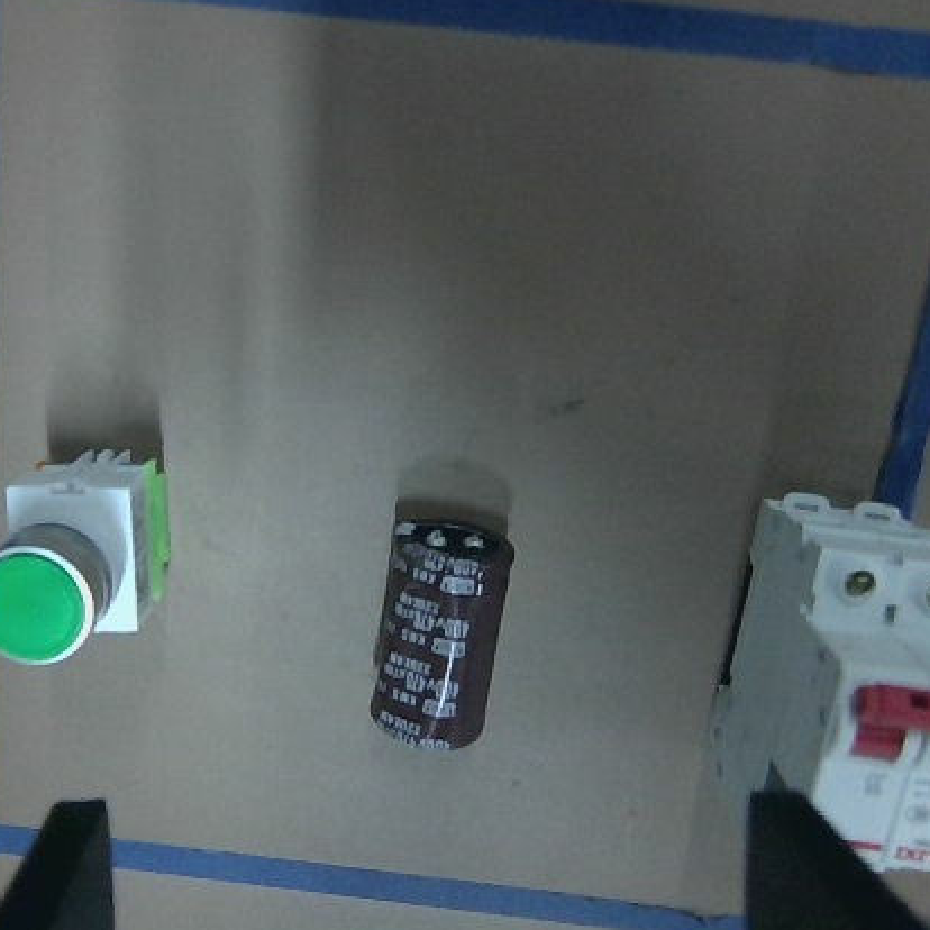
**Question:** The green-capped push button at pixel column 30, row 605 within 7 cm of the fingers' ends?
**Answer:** No

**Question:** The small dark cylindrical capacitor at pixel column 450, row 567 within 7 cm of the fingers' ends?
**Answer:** No

